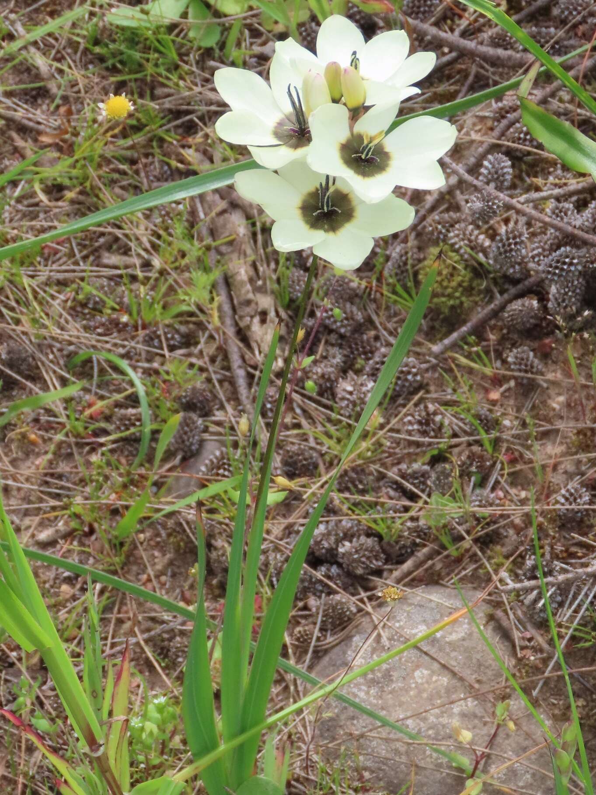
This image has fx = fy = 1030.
Let me know the length of the green stem located at [315, 696].
9.2 centimetres.

How long is the white flower located at [322, 214] in reality?
4.4 centimetres.

Can you tell me which is farther away, the white flower located at [322, 214] or the dried cone located at [511, 252]?
The dried cone.

